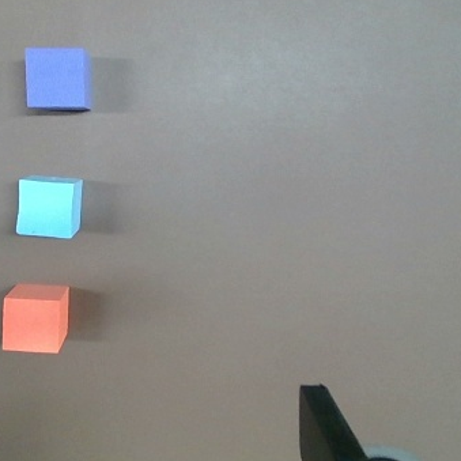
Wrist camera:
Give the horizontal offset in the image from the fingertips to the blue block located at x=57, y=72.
Left: 11.1cm
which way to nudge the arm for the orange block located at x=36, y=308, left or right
Left
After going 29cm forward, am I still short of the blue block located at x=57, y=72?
Yes
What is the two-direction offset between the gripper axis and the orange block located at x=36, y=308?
Left: 14.4cm, then down: 10.1cm
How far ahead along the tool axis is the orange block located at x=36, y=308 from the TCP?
About 40.6cm
